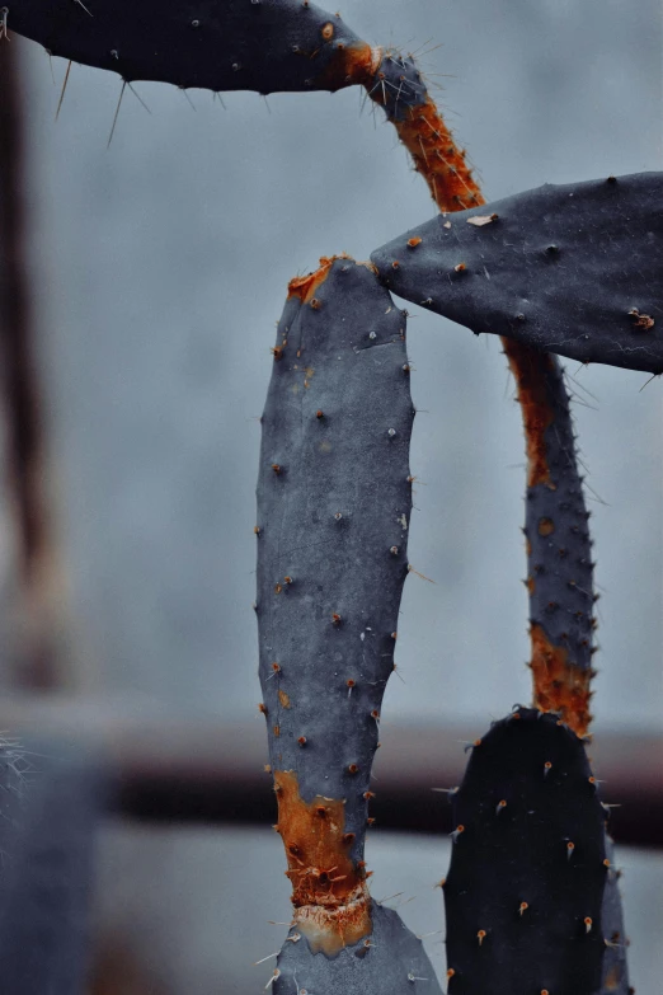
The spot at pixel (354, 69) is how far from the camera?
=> about 0.587 metres
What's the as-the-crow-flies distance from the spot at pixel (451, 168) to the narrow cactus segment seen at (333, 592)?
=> about 0.209 metres
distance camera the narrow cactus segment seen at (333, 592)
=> about 0.552 metres
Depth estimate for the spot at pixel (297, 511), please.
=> about 0.561 metres
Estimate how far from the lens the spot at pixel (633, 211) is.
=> about 0.567 metres
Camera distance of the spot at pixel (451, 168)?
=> about 0.642 metres
